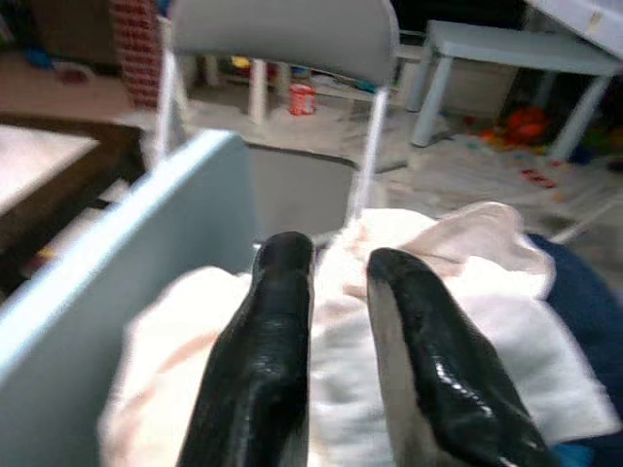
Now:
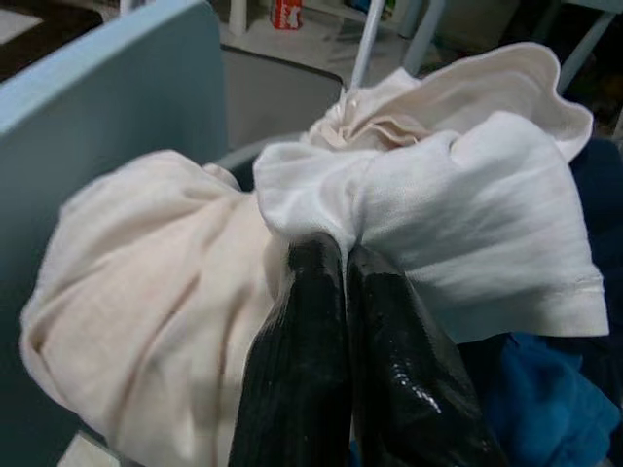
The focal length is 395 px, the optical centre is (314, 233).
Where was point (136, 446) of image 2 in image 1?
out of view
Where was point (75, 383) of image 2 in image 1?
out of view
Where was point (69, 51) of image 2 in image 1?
[133, 197]
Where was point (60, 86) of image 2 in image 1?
[128, 230]
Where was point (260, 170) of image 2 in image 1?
hidden
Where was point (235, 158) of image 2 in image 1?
hidden
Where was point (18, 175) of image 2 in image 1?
[96, 307]
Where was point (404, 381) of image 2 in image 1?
on the gripper
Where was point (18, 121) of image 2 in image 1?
[99, 265]
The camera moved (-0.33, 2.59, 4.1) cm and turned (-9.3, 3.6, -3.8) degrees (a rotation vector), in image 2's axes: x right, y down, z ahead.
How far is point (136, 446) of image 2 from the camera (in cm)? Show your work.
Same point in image 1: out of view, so can't triangulate
Estimated depth ≈ 15.1 cm
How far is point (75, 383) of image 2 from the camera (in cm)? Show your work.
Same point in image 1: out of view, so can't triangulate
Estimated depth ≈ 16.1 cm
